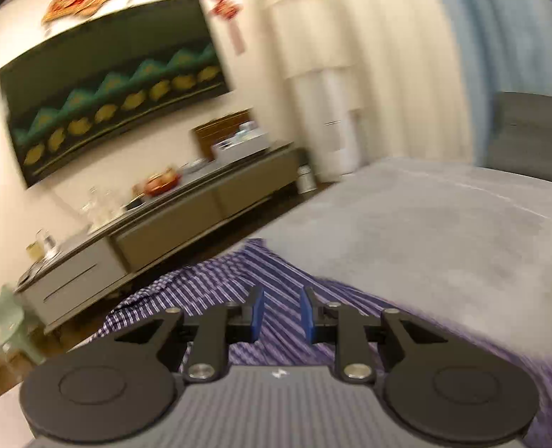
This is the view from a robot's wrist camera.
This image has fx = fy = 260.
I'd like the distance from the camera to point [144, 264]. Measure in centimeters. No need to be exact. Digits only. 113
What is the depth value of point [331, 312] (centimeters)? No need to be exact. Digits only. 10
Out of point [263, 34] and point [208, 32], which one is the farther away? point [263, 34]
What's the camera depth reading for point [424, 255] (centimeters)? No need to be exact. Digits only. 29
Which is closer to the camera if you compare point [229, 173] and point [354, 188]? point [354, 188]
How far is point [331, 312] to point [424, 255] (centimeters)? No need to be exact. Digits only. 25
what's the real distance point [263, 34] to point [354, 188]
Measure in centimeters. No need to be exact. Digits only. 159
